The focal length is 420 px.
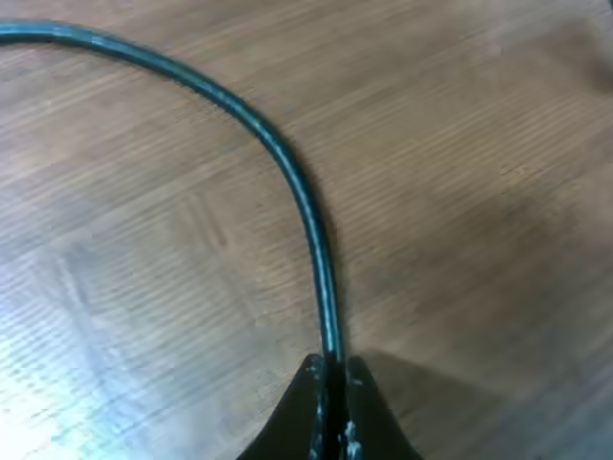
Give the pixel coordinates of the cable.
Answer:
(307, 203)

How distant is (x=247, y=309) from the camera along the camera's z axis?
0.349 ft

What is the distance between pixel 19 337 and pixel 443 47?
14.9 centimetres

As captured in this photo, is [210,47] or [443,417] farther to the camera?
[210,47]

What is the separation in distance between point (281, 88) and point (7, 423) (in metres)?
0.110

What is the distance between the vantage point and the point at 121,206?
0.376 feet

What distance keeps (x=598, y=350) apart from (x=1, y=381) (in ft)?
0.487

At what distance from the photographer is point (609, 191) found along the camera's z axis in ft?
0.398

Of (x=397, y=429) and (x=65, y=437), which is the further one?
(x=65, y=437)

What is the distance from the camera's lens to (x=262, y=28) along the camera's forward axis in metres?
0.137

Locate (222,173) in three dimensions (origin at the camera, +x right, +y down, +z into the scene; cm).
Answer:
(-2.3, -1.6, 11.9)

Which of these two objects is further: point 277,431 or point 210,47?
point 210,47

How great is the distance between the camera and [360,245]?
113 millimetres

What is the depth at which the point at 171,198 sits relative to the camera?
0.116m

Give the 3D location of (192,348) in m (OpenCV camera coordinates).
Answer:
(-0.028, 0.029, 0.103)

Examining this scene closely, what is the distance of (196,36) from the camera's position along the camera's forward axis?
13.5cm

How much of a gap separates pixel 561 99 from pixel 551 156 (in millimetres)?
24

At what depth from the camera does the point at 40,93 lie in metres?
0.126
